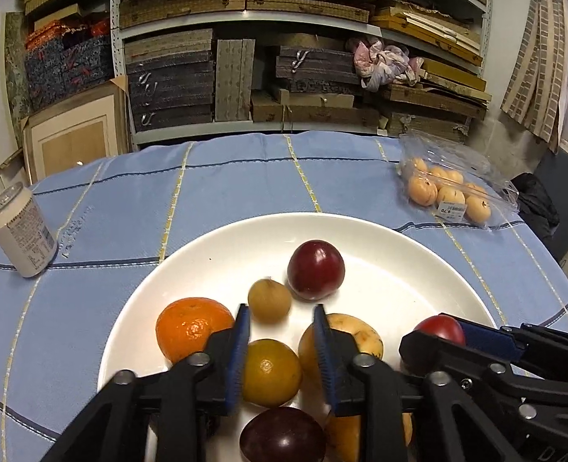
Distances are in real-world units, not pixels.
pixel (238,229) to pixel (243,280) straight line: 3.9 cm.
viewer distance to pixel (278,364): 11.0 cm.
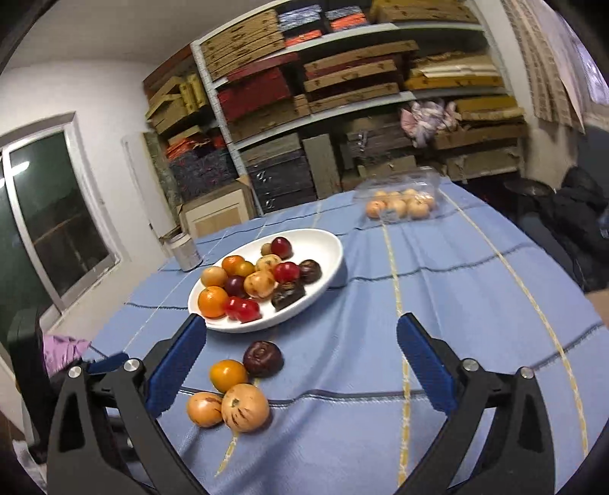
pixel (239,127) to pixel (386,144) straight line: 89.8 cm.
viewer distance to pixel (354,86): 108.2 cm.
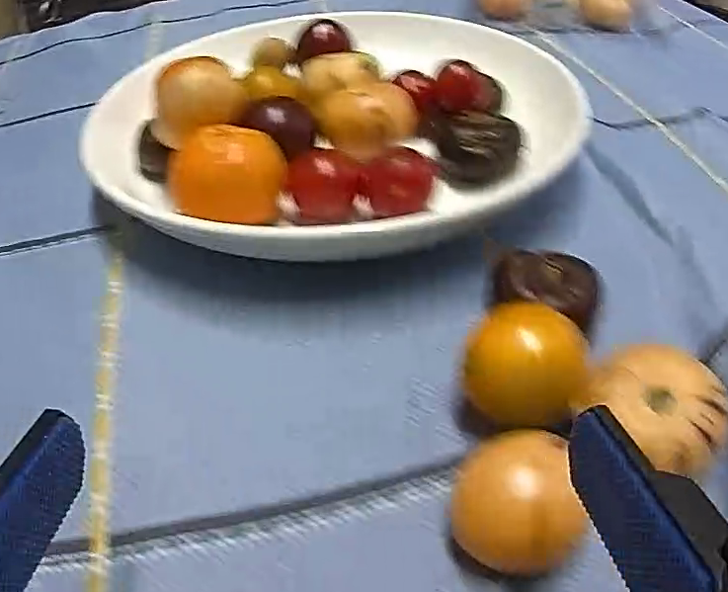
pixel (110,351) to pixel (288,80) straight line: 16.5 cm.
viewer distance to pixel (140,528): 16.6 cm.
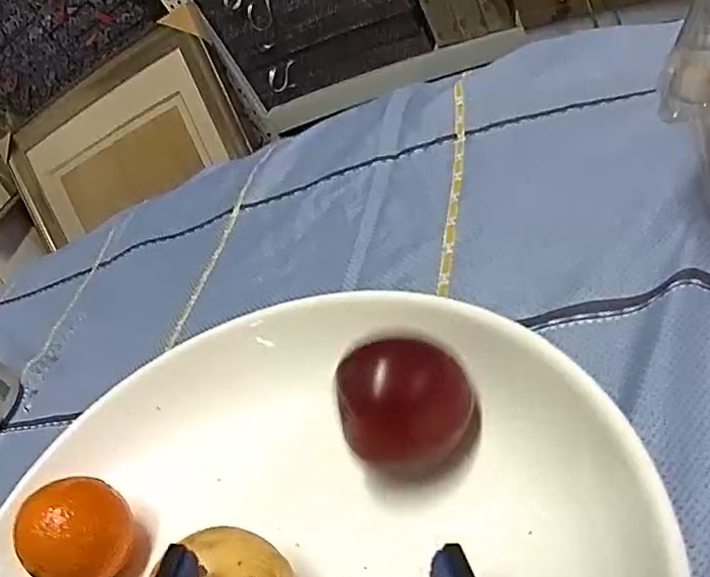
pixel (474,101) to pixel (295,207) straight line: 13.0 cm.
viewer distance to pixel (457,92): 39.2 cm.
